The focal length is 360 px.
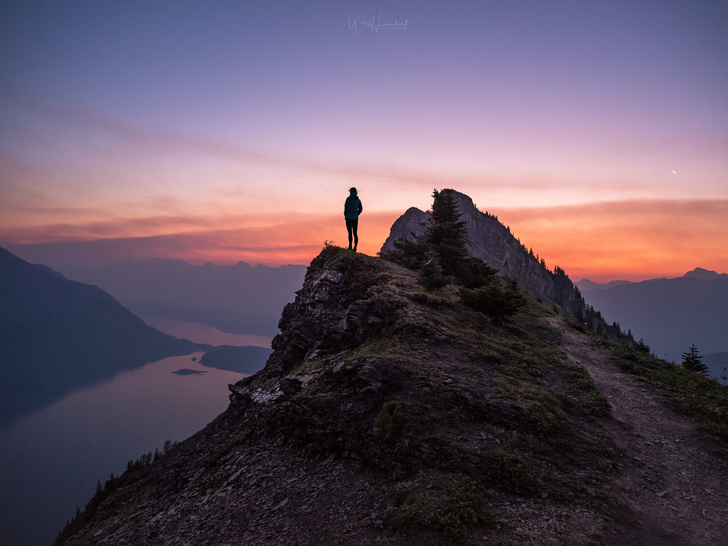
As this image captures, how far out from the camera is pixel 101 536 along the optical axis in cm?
1541

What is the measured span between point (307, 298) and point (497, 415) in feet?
51.6

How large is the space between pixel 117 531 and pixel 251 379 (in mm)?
9828

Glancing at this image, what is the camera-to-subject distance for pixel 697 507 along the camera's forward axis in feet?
28.5

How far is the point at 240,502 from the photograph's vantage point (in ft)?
39.1

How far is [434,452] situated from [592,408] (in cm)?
659

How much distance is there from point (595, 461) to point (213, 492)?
1280 cm

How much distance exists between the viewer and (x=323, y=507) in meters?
9.98

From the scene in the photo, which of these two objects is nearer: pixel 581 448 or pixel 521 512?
pixel 521 512

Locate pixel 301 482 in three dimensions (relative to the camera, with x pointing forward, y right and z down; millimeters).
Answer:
(11397, -1933, 6609)

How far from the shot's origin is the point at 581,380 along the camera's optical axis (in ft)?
47.6

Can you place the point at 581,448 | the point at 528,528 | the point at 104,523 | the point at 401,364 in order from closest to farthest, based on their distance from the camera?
1. the point at 528,528
2. the point at 581,448
3. the point at 401,364
4. the point at 104,523

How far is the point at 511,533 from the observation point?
786 cm

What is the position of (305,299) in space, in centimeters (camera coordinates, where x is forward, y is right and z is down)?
(2498, -391, 191)

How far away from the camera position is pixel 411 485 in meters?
9.38

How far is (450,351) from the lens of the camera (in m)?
15.0

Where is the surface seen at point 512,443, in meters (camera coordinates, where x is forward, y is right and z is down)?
(10.29, 4.32, 4.99)

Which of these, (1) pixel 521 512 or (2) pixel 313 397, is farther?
(2) pixel 313 397

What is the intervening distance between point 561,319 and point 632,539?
2085 centimetres

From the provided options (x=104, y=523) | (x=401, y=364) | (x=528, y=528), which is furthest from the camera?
(x=104, y=523)

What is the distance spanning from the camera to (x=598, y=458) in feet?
33.5

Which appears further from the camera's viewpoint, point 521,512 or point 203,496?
point 203,496

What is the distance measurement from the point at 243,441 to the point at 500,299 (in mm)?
14452
